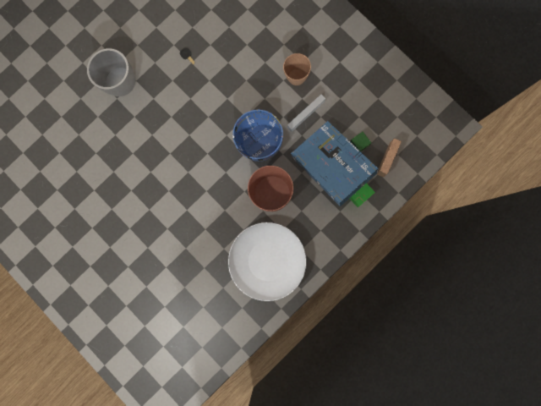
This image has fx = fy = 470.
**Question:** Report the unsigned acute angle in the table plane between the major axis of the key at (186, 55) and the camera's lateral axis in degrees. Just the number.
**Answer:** 52

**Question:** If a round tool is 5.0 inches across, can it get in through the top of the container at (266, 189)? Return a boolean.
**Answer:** false

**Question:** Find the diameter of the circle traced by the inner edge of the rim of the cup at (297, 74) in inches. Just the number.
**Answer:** 2.2

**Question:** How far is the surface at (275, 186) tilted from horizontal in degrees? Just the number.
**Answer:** 0

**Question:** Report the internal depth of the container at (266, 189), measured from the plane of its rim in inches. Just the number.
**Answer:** 3.6

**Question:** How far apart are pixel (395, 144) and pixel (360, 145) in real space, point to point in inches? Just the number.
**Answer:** 2.8

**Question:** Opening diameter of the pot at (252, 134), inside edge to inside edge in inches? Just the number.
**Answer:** 3.9

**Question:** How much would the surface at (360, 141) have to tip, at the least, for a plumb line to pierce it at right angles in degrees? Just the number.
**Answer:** 1

